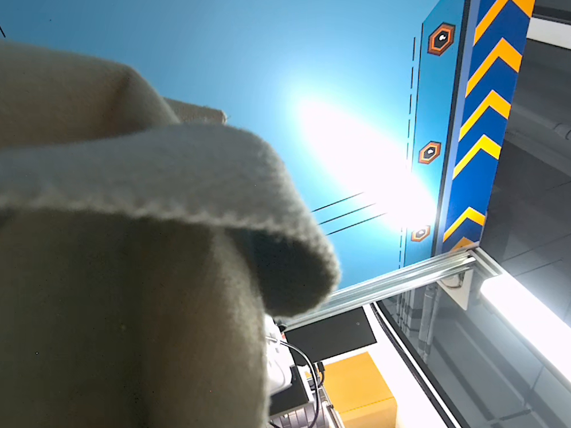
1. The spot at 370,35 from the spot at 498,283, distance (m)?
0.574 m
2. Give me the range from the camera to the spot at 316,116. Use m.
0.713 m
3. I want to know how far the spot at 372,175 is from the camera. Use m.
0.821 m
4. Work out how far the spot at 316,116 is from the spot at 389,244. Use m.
0.365 m
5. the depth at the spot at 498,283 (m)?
0.943 m
